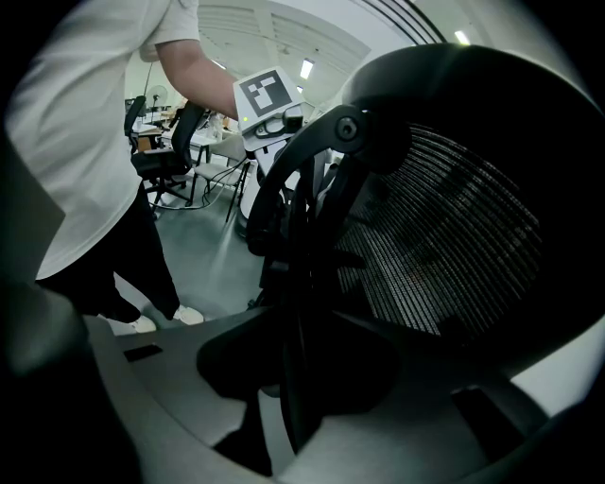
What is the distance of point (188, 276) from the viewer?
0.83 m

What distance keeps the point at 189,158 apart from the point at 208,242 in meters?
0.78

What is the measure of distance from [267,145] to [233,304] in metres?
1.00

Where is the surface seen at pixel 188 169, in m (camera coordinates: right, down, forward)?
(-1.029, -0.626, 1.006)

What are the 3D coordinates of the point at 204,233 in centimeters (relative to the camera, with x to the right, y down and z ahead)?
(-87.0, -4.5, 111.9)

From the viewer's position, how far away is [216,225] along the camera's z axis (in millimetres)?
1242

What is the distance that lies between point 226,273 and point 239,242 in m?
0.35

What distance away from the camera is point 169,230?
95.2cm

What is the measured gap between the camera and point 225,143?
1.16 metres

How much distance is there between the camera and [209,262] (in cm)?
98.0

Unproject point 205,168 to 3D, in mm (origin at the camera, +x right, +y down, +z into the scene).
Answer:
(-884, -640, 1073)

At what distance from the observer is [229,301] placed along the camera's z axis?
2.860 ft

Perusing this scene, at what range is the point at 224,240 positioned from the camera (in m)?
1.18

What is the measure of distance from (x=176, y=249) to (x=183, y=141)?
2.893ft

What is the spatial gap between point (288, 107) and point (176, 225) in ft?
4.60

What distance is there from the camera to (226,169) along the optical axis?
1.24 metres

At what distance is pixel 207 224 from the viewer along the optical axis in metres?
1.20
